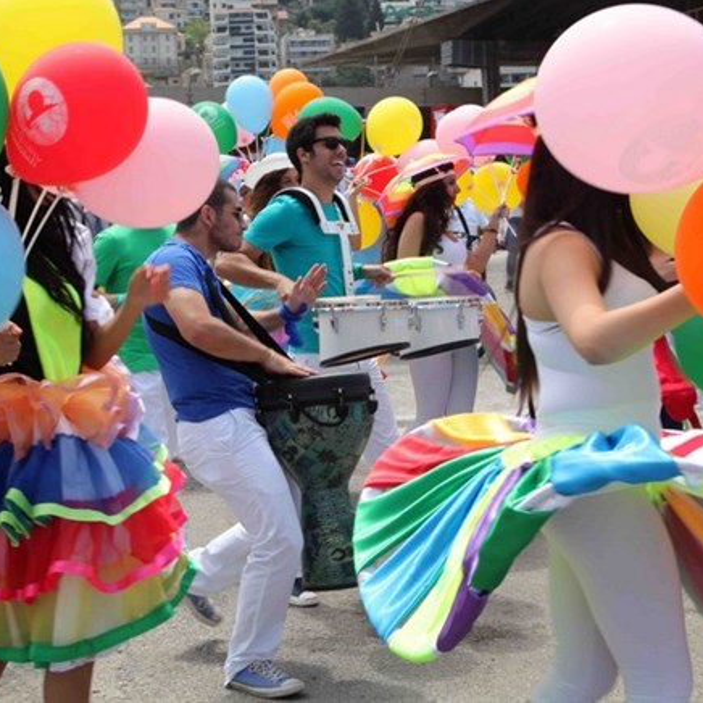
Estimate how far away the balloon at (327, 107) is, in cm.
887.1
